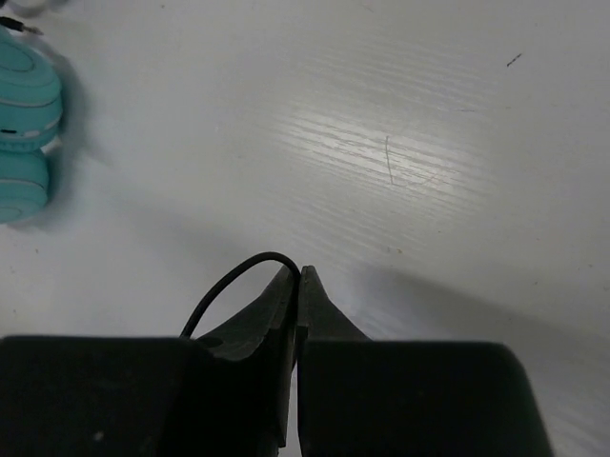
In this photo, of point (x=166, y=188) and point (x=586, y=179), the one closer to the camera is point (x=586, y=179).
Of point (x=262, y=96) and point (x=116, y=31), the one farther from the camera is point (x=116, y=31).
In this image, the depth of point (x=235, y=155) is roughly 0.216 metres.
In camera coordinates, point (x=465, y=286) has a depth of 0.159 metres.
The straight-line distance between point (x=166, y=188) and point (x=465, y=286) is 0.190 metres.
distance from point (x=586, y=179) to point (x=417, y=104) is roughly 0.072 metres
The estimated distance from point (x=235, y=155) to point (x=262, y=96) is 0.036 metres.
